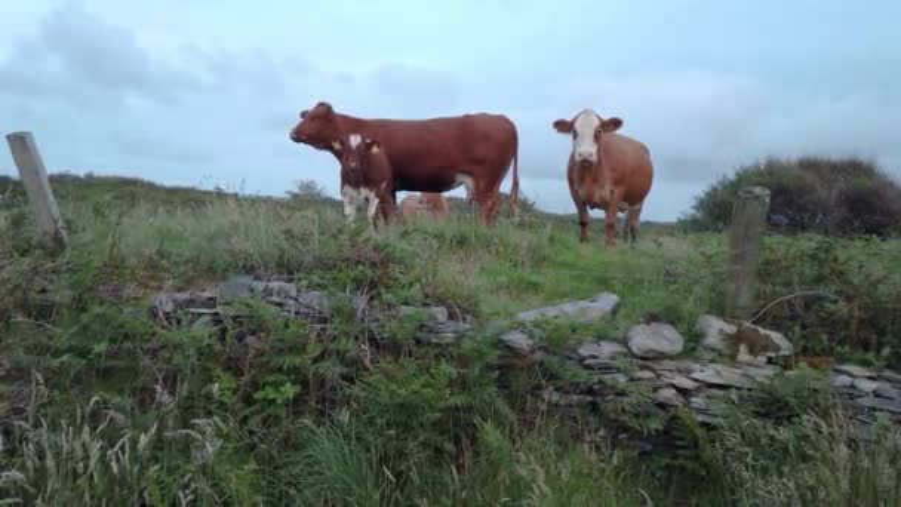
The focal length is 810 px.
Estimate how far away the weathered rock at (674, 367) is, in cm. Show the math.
Edges: (642, 364), (701, 365)
Physical size ≈ 41.1 cm
Apparent size = √((701 - 642)² + (365 - 364)²) = 59 px
Depth = focal length × physical size / apparent size = 810 × 41.1 / 59 = 564.3 cm
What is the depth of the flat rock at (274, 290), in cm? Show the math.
Edges: (250, 288), (299, 291)
Physical size ≈ 36.9 cm
Apparent size = √((299 - 250)² + (291 - 288)²) = 49 px
Depth = focal length × physical size / apparent size = 810 × 36.9 / 49 = 610.0 cm
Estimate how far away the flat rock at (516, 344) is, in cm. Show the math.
Edges: (501, 334), (533, 350)
Physical size ≈ 24.6 cm
Apparent size = √((533 - 501)² + (350 - 334)²) = 36 px
Depth = focal length × physical size / apparent size = 810 × 24.6 / 36 = 553.5 cm
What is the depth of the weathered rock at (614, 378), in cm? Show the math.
Edges: (600, 379), (628, 377)
Physical size ≈ 18.8 cm
Apparent size = √((628 - 600)² + (379 - 377)²) = 28 px
Depth = focal length × physical size / apparent size = 810 × 18.8 / 28 = 543.9 cm
